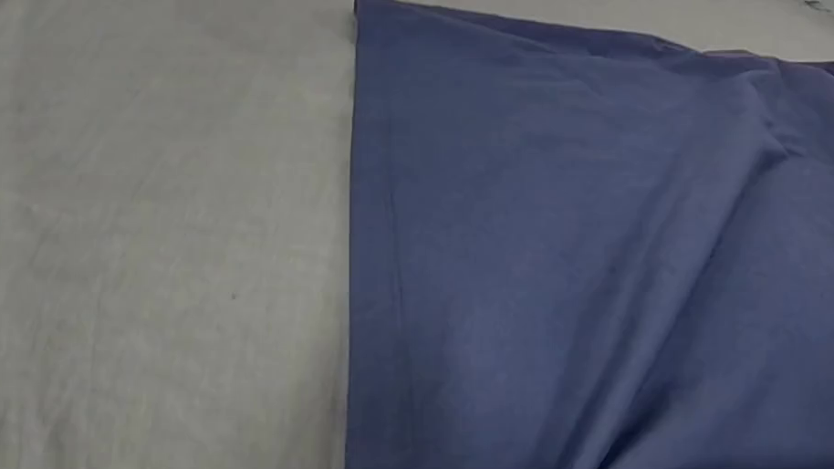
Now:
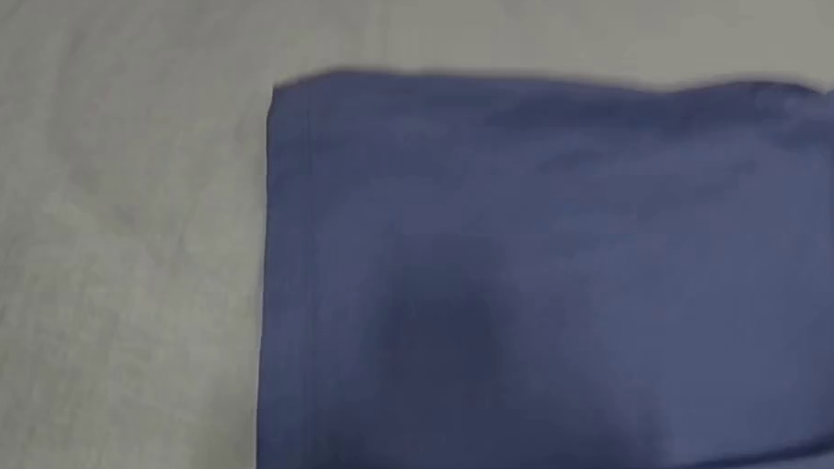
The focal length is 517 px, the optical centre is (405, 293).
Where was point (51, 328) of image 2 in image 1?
[193, 89]
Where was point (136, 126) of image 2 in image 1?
[249, 13]
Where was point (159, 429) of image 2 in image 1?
[281, 126]
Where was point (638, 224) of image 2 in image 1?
[576, 85]
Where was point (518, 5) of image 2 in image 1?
out of view
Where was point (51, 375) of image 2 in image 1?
[194, 106]
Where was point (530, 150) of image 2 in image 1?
[512, 50]
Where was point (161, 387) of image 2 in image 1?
[284, 110]
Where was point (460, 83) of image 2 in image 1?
[470, 17]
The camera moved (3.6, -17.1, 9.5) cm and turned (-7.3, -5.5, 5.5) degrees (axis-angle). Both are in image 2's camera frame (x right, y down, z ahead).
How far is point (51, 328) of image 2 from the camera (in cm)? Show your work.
In image 1: (193, 89)
Lens distortion: too large to triangulate
Estimated depth: about 19.4 cm
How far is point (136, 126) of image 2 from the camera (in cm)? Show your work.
In image 1: (249, 13)
Lens distortion: too large to triangulate
Estimated depth: about 25.9 cm
